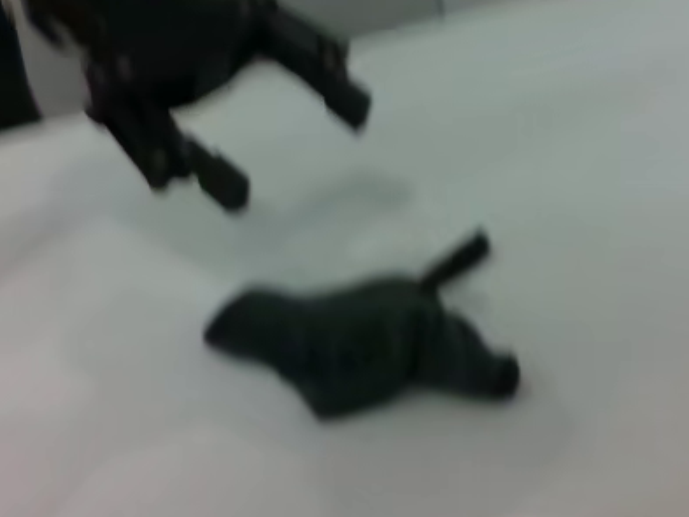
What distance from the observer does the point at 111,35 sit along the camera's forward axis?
429mm

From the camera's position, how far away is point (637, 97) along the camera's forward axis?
61.3 cm

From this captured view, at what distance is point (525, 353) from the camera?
1.459 feet

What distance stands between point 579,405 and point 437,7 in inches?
58.73

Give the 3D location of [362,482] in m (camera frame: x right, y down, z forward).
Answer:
(0.007, 0.084, 0.402)

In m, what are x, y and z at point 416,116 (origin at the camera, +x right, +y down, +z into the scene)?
(0.044, -0.087, 0.645)

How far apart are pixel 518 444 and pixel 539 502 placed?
30 mm

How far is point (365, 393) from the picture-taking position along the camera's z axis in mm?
430

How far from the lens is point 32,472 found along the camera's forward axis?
1.471 ft

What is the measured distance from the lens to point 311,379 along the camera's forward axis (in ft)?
1.448

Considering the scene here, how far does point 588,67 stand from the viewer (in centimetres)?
65.9

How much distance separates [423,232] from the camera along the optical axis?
538mm

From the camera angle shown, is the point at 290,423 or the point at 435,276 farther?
the point at 435,276

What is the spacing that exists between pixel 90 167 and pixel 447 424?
347 millimetres

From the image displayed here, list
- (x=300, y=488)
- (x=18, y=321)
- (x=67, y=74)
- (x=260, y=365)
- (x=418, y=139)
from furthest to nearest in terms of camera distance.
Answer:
(x=67, y=74) → (x=418, y=139) → (x=18, y=321) → (x=260, y=365) → (x=300, y=488)

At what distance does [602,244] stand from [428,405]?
130 mm

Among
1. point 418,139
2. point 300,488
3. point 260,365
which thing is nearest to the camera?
point 300,488

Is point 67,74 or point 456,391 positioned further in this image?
point 67,74

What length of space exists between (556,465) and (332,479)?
85 mm

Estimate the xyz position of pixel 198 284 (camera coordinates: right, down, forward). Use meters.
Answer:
(-0.073, 0.013, 0.540)

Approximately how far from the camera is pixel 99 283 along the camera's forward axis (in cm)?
56.1

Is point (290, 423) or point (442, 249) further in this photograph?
point (442, 249)

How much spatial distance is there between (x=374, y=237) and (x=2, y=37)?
0.940 metres
